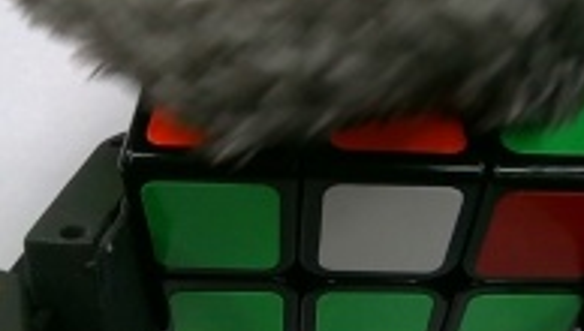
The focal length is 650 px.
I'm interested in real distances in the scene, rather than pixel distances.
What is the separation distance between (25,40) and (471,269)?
0.21 metres

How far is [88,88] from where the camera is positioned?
0.733 ft

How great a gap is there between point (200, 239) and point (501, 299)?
42 mm

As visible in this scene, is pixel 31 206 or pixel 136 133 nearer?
pixel 136 133

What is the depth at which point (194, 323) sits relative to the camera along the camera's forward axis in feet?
0.30

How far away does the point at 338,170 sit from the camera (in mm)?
76

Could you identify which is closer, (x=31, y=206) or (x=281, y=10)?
(x=281, y=10)

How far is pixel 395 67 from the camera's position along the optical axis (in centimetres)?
8.1

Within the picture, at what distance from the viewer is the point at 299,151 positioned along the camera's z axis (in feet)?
0.25

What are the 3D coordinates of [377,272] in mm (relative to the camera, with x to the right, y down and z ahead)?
(11, 14, 87)

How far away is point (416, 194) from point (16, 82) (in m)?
0.19

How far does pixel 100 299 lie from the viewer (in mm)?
74

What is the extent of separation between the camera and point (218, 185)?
0.08 m

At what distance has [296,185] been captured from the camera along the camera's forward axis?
0.08m

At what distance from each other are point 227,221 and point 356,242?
1.7cm

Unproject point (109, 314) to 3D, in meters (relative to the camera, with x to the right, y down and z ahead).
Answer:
(-0.021, 0.017, 0.075)

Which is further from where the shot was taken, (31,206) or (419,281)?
(31,206)

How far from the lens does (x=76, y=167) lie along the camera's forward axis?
202 mm

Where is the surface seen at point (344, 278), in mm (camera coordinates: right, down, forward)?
(7, 15, 88)
